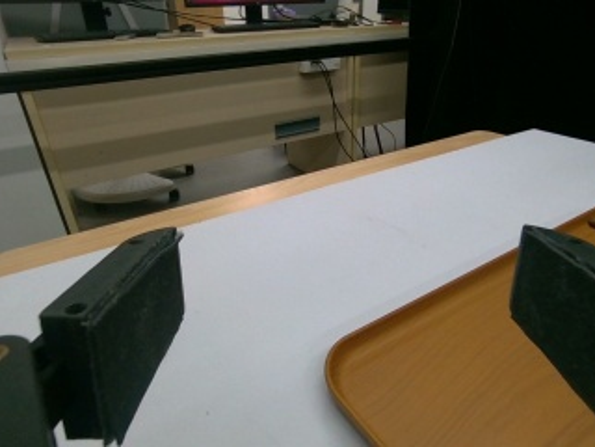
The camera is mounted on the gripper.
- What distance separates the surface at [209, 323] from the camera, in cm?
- 29.0 cm
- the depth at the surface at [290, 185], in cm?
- 55.9 cm
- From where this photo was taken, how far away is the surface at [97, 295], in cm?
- 6.7 cm
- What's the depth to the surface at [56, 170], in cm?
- 124.1 cm
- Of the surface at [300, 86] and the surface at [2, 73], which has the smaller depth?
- The surface at [2, 73]
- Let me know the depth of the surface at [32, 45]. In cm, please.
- 118.5 cm
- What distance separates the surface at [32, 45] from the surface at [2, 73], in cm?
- 42.2 cm
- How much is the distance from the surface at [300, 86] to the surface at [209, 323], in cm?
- 137.1 cm
